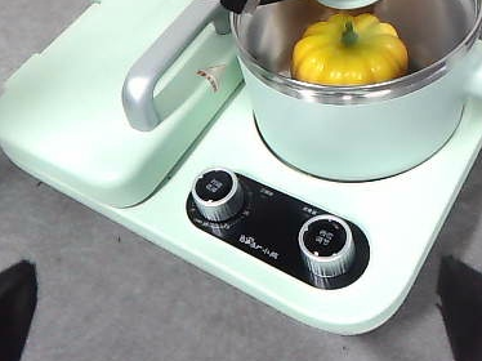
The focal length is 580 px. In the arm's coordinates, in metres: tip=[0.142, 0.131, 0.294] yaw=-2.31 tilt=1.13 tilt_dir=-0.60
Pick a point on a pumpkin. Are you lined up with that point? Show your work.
Pumpkin: at (349, 47)
Where the gripper would land if it went straight down: below the image
Offset right in the image ≈ 0.035 m
Offset up in the image ≈ 0.259 m
Image right, in the arm's axes = (cos(yaw), sin(yaw)) = (cos(-2.31), sin(-2.31)) = (-0.674, -0.739)
Image up, in the arm's axes = (-sin(yaw), cos(yaw)) = (0.739, -0.674)
Move = offset right * image right + offset up * image up = 0.035 * (-0.674, -0.739) + 0.259 * (0.739, -0.674) = (0.168, -0.200) m
New position = tip + move = (0.142, 0.131) + (0.168, -0.200) = (0.310, -0.069) m
Length of the move = sqrt(0.168^2 + (-0.200)^2) = 0.261 m
Lined up (within 0.02 m)? 0.261 >= 0.02, so no
